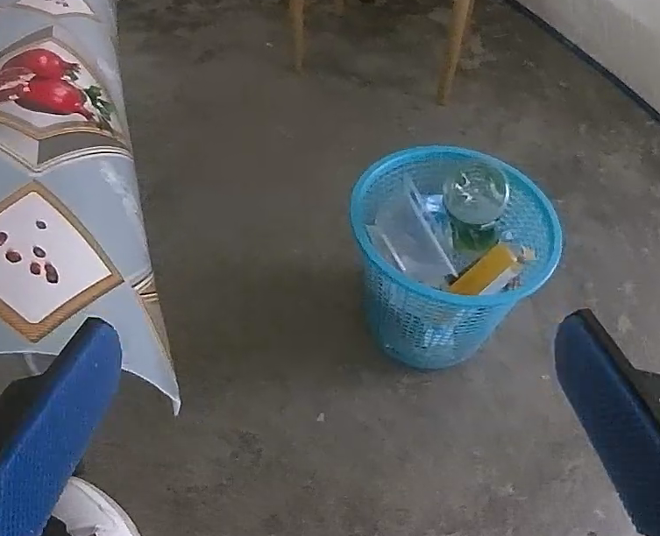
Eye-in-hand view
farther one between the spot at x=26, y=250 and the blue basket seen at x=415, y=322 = blue basket seen at x=415, y=322
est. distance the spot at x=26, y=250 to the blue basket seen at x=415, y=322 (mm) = 466
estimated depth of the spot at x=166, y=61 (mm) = 1161
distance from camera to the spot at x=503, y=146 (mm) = 1017
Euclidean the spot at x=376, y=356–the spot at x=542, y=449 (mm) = 256
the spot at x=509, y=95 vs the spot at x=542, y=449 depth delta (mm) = 501
